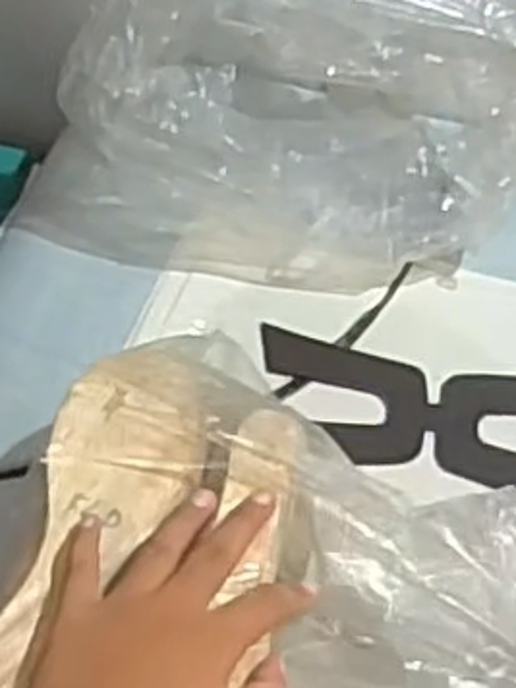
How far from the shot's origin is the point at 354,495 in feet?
1.820

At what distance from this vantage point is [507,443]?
701 mm

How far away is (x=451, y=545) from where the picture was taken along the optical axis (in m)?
0.552

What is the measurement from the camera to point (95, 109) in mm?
694

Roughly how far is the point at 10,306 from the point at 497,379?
31.4 cm

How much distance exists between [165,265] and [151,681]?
1.165ft

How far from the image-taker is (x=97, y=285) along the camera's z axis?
76.3 cm

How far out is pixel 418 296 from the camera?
29.84 inches

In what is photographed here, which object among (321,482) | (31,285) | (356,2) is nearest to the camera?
(321,482)

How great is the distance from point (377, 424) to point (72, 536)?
9.17 inches

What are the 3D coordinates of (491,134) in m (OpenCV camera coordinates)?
(0.142, -0.128, 0.706)

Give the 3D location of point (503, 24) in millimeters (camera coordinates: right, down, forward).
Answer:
(144, -188, 678)

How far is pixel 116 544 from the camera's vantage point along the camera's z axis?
54.5 centimetres

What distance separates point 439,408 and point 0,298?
11.46 inches

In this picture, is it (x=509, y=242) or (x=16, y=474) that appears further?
(x=509, y=242)

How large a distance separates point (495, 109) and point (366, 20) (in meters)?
0.095

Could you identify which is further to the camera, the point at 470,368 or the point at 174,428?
the point at 470,368

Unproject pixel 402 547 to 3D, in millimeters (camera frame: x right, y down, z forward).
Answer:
(69, 97, 566)

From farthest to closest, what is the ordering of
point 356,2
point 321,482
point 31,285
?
point 31,285
point 356,2
point 321,482

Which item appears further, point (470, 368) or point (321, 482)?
point (470, 368)

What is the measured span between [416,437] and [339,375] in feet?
0.206

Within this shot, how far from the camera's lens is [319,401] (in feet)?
2.337

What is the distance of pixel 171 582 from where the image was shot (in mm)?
511
